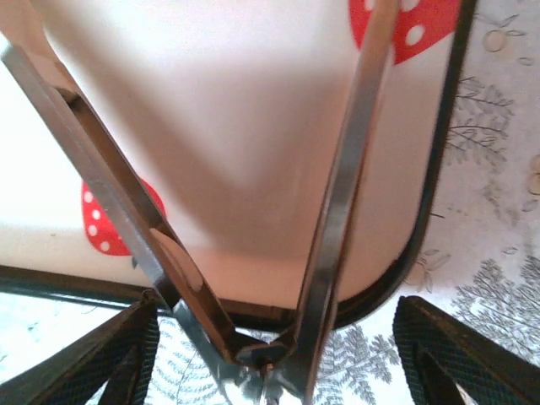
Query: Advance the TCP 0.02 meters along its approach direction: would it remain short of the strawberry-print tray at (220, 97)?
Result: yes
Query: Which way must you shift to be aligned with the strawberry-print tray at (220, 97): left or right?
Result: left
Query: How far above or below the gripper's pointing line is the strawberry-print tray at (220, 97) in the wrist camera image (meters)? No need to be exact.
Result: up 0.05 meters
